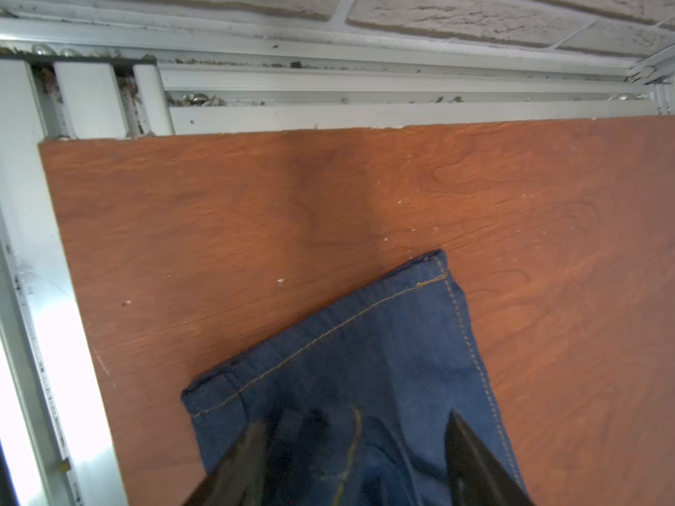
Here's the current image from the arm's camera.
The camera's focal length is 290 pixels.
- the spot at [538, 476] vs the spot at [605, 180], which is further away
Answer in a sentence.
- The spot at [605, 180] is further away.
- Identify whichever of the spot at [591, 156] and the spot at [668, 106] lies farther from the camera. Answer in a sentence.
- The spot at [668, 106] is more distant.
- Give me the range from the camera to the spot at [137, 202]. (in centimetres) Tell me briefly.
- About 13.4 cm from the camera.
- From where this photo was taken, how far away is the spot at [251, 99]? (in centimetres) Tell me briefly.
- Looks like 18.0 cm.
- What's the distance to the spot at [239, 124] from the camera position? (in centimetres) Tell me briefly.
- About 17.1 cm from the camera.
